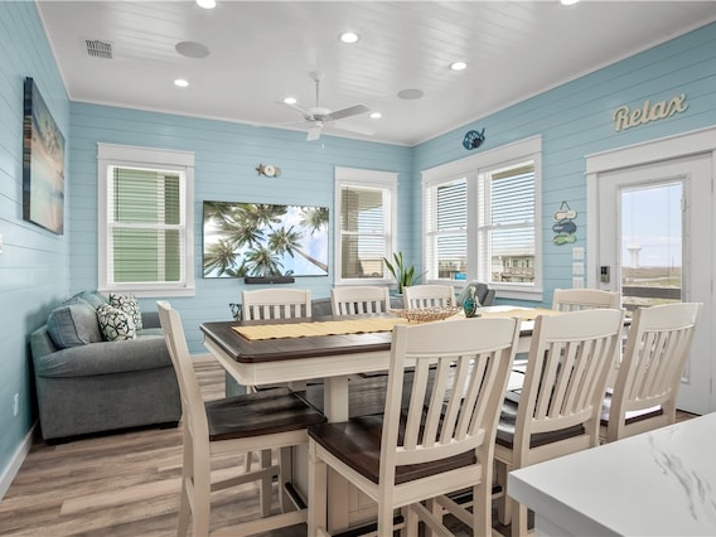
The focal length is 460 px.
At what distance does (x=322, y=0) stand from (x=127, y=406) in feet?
10.3

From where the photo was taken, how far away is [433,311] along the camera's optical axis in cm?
238

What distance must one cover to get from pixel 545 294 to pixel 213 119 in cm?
439

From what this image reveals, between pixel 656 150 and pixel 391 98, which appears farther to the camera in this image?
pixel 391 98

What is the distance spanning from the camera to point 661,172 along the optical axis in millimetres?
3850

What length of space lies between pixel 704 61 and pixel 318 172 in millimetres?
4216

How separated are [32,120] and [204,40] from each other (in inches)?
58.4

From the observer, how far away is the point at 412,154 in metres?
7.02

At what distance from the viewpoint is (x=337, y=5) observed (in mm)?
3259

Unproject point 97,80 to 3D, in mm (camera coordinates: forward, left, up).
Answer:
(4494, 2589, 1873)

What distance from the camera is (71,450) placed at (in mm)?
2928

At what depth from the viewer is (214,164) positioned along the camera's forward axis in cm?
568

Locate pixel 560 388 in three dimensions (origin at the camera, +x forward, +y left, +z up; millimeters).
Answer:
(1648, -717, -427)

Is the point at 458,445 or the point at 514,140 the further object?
the point at 514,140

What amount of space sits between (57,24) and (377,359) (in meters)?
3.67

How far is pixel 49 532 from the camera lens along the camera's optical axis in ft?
6.62

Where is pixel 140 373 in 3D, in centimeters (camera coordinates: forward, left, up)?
(320, 154, -74)

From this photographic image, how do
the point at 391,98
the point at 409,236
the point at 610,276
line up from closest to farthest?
the point at 610,276
the point at 391,98
the point at 409,236

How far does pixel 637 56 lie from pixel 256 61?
3307mm

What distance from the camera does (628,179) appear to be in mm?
4109

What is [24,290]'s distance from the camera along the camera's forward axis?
2.90 m

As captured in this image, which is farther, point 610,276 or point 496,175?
point 496,175

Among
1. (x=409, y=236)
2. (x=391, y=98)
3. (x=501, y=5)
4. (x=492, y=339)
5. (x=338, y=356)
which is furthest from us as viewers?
(x=409, y=236)
